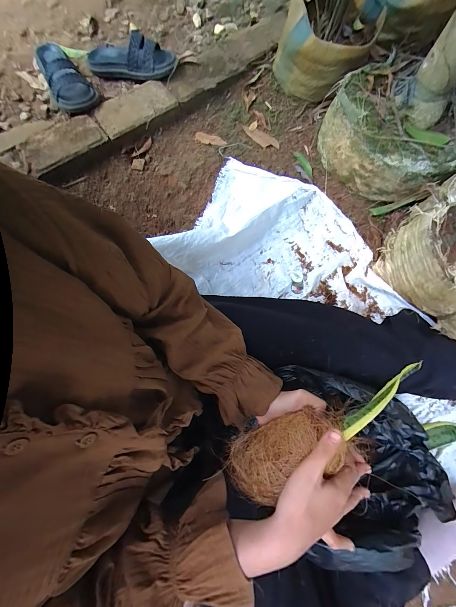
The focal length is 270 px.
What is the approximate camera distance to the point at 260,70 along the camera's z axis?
75.9 centimetres

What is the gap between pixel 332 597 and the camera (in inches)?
16.43

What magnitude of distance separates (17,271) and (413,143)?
697mm

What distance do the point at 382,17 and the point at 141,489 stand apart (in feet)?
3.437

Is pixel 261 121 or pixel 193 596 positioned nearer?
pixel 193 596

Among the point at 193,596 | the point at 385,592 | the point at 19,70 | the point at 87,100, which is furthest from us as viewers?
the point at 19,70

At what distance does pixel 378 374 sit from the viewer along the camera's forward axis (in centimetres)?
46.8

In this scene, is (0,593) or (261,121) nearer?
(0,593)

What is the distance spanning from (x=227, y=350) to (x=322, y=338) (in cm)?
21.1

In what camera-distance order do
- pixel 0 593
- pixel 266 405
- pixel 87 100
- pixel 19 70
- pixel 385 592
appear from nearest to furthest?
pixel 0 593 < pixel 266 405 < pixel 385 592 < pixel 87 100 < pixel 19 70

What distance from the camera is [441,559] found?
0.477 meters

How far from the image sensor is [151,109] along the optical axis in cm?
68.6

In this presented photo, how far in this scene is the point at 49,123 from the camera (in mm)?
680

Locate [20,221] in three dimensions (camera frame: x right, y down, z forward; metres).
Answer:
(-0.145, -0.057, 0.186)

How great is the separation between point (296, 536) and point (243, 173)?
0.726m

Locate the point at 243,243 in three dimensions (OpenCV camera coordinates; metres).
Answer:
(0.036, -0.138, 0.613)

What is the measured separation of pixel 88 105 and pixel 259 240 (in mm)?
552

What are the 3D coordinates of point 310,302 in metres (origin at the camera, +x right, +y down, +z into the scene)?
(0.190, -0.002, 0.617)

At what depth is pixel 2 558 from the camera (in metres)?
0.185

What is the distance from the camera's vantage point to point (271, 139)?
0.727m

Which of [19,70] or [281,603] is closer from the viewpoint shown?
[281,603]

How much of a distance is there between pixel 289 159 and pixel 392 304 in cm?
45.1

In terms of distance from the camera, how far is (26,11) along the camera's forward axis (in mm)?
808
